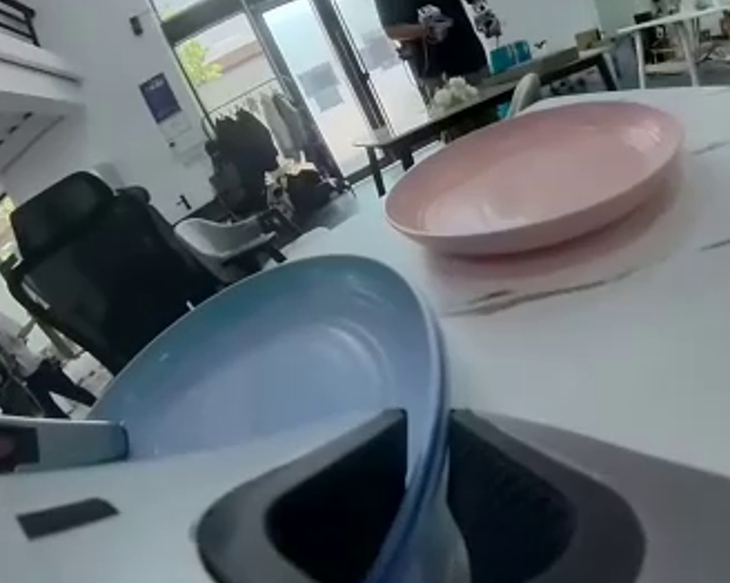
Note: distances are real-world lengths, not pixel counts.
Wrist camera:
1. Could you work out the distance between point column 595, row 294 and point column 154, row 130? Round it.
4.0 m.
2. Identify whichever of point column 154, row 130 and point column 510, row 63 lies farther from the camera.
Point column 154, row 130.
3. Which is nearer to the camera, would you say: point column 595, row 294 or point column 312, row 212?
Point column 595, row 294.
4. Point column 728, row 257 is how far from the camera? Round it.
0.1 m.
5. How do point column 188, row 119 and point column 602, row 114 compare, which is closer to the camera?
Point column 602, row 114.
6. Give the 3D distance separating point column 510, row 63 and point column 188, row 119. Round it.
3.3 m.
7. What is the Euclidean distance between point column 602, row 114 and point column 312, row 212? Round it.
3.7 m.
